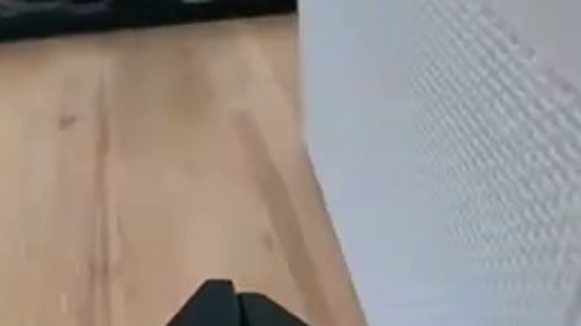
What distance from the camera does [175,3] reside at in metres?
0.657

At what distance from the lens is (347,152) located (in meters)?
0.365

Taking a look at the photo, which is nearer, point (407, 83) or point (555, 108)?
point (555, 108)

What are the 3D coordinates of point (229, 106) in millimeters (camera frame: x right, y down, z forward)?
(-47, -42, 542)

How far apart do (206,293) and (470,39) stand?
12.2cm

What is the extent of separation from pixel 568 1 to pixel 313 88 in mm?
289

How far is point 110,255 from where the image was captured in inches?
15.64

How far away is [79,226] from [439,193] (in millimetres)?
251

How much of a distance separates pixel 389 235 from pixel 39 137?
295 millimetres

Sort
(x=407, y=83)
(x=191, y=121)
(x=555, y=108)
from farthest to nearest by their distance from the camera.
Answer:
1. (x=191, y=121)
2. (x=407, y=83)
3. (x=555, y=108)

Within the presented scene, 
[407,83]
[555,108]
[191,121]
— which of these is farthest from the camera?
[191,121]

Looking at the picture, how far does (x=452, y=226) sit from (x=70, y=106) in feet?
1.247

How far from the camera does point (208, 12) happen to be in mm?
666

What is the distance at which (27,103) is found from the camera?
0.538m

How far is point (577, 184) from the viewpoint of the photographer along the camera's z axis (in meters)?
0.154

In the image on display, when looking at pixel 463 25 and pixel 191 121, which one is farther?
pixel 191 121

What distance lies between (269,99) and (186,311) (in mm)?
464

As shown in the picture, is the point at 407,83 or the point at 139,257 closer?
the point at 407,83

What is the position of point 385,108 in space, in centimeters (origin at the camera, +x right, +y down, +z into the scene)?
(3.4, -2.0, 28.7)

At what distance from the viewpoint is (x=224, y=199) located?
1.465 ft

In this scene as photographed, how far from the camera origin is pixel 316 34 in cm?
40.4

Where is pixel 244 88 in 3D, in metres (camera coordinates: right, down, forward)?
(-0.038, -0.057, 0.566)

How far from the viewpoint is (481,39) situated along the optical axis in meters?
0.189
